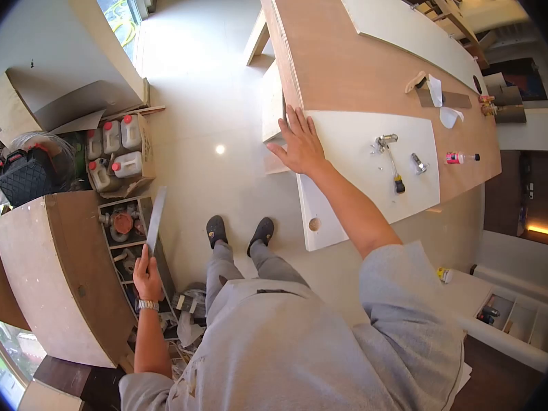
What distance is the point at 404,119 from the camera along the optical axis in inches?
23.88

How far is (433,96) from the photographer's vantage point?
0.69 m

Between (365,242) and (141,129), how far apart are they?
109.9 cm

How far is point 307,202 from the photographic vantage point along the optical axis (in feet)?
1.72

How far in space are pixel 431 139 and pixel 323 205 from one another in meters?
0.61

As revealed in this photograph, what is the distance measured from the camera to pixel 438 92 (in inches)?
27.08

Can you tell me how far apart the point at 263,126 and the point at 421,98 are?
2.937 feet

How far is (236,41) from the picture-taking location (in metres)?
1.15

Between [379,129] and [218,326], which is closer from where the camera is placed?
[218,326]

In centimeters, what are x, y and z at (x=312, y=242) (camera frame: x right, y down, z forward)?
(9.9, 9.4, 53.6)

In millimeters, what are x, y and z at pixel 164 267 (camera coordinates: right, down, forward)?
(-614, 347, 1037)

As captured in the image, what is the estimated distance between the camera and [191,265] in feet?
3.81

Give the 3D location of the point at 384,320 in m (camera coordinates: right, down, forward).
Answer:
(0.143, 0.147, 0.214)

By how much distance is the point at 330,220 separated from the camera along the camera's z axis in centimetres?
53.3

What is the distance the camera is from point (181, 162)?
3.822 feet

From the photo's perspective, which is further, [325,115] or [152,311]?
[325,115]

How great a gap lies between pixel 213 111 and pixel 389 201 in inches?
42.77

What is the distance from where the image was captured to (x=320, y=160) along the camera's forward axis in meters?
0.45

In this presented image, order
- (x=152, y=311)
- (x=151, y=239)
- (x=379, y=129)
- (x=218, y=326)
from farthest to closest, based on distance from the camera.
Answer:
(x=379, y=129) > (x=151, y=239) > (x=152, y=311) > (x=218, y=326)

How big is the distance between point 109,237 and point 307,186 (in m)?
1.07

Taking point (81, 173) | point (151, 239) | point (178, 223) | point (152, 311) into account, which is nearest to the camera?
point (152, 311)

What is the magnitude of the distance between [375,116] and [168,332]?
1.59m

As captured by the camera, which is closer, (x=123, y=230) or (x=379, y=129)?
(x=379, y=129)
